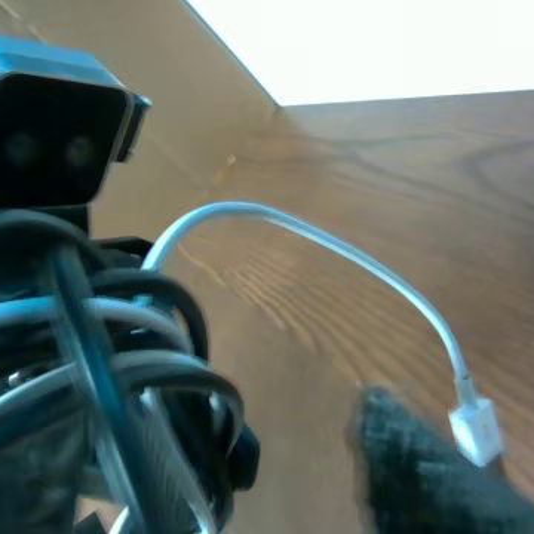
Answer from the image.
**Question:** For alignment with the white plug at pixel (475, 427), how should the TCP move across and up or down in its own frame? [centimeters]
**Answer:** 17.9 centimeters to the right, then 16.3 centimeters down

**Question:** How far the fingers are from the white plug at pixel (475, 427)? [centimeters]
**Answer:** ~30.0 centimeters

